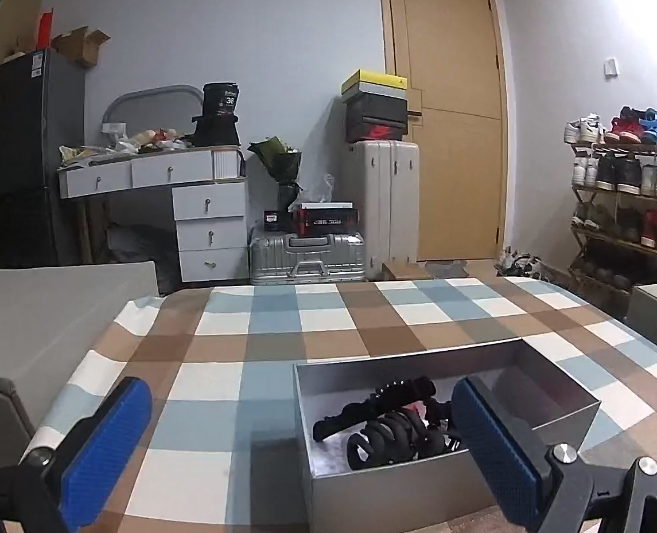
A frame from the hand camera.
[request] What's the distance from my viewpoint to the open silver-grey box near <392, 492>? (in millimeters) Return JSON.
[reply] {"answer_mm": 137}
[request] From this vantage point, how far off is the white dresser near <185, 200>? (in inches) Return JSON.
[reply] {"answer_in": 59.3}
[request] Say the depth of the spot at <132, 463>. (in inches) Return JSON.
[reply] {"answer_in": 7.4}
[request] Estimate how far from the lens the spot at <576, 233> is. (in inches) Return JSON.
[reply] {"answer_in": 58.3}
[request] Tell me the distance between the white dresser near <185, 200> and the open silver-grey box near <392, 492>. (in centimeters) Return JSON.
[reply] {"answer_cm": 158.2}
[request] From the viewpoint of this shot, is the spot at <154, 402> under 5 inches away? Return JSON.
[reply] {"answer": false}
